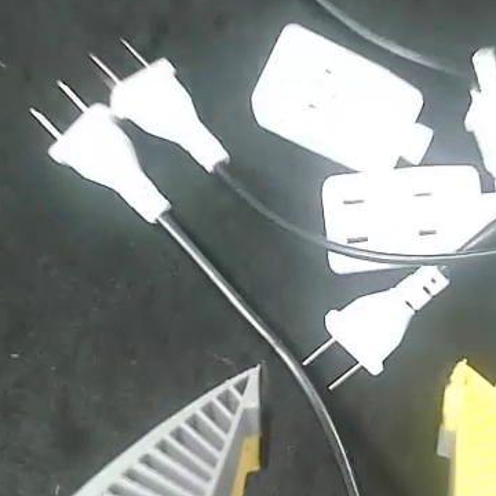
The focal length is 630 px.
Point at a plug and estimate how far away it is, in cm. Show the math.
Position in the image: (93, 146)
Endpoints: (87, 178), (119, 129)
Apparent span = sqrt((119 - 87)^2 + (178 - 129)^2) = 59 px
Actual span ≈ 2.0 cm
Distance from the camera = focal length * actual span / apparent span = 630 * 2.0 / 59 = 21.4 cm
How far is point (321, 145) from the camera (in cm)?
20.1
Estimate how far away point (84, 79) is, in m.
0.216
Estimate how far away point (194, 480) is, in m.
0.093
